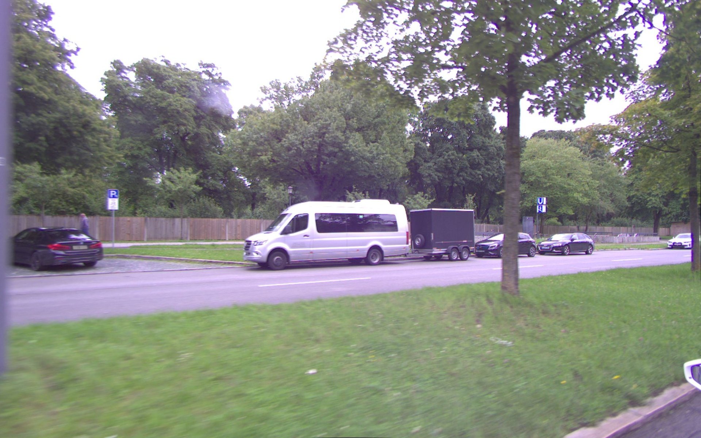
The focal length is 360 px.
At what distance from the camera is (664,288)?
723 centimetres

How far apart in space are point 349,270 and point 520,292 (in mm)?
7017

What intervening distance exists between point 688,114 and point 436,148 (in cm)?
3970

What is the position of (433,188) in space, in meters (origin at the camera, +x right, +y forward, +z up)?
(13.14, 58.72, 5.12)

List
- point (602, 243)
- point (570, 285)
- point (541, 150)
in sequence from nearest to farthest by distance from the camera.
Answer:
point (570, 285) → point (602, 243) → point (541, 150)

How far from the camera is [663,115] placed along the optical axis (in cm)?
868

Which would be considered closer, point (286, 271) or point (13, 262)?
point (286, 271)

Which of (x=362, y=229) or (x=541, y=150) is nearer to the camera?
(x=362, y=229)

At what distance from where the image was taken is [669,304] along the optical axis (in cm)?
573

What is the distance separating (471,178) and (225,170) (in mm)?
33261

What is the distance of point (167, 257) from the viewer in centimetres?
1613

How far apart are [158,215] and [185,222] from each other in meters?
2.06

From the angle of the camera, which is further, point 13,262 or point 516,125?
point 13,262

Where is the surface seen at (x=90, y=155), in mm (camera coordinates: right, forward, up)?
(-12149, 16625, 2943)

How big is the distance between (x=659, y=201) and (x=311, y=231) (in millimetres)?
60053

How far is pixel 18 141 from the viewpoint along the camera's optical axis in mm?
15110

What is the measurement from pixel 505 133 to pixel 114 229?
97.3 ft

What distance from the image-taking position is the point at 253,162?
21.6m

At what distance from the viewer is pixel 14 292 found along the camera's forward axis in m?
7.80

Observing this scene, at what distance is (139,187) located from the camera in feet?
108

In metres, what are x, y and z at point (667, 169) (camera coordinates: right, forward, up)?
(7.68, 8.78, 1.23)

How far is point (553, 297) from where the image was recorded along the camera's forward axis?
5754 mm

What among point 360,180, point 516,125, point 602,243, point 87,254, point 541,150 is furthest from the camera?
point 541,150
